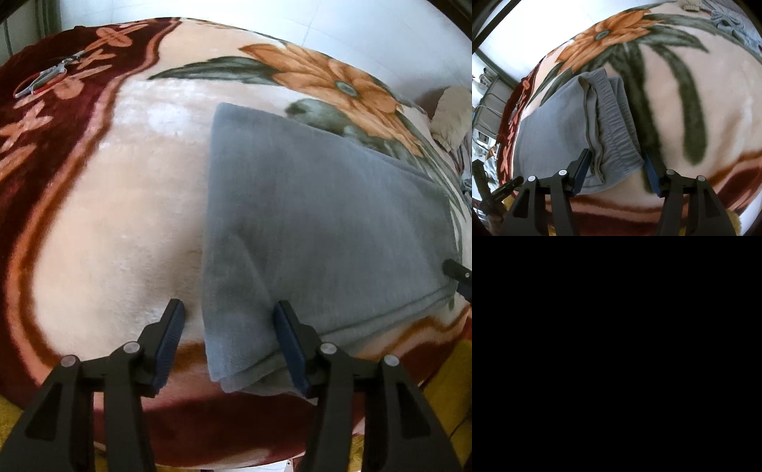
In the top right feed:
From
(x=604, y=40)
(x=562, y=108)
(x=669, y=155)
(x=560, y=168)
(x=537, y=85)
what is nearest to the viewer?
(x=669, y=155)

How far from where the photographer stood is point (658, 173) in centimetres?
7.3

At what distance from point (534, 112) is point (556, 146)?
138 millimetres

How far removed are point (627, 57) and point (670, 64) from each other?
7.9 cm

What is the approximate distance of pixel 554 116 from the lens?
0.528 feet

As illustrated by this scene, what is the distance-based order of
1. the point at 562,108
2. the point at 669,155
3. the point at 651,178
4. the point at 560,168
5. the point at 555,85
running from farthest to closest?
the point at 555,85 → the point at 562,108 → the point at 560,168 → the point at 669,155 → the point at 651,178

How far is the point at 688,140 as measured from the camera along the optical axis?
10.1 centimetres

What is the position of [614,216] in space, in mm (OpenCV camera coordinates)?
(-4, 121, 105)

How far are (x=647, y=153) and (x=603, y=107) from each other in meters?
0.07

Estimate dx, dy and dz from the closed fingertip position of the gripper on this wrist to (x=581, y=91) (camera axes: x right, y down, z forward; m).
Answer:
(-0.048, -0.076, 0.008)

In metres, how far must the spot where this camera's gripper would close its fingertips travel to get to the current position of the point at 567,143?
0.07

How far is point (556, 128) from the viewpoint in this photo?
15.2 centimetres

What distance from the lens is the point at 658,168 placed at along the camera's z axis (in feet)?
0.26

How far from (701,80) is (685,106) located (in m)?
0.05

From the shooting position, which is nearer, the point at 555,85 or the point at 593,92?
the point at 593,92

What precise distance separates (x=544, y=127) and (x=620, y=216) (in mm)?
186

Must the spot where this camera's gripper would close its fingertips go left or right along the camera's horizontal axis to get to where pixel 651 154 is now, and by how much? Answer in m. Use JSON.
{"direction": "right", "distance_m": 0.031}

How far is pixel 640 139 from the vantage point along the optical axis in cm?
12.1

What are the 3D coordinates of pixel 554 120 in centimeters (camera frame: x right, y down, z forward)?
(-10.0, -0.2, 15.8)

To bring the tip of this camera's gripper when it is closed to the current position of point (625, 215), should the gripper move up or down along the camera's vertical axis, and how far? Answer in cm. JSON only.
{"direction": "down", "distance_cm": 7.8}

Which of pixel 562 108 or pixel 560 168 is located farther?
pixel 562 108

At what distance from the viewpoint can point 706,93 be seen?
10.0cm

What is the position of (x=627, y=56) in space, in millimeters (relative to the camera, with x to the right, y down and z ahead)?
(19, -117, 176)

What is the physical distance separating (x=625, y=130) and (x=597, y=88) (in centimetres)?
6.2

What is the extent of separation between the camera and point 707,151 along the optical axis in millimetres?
88

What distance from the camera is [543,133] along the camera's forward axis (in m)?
0.17

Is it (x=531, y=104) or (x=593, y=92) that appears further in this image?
(x=531, y=104)
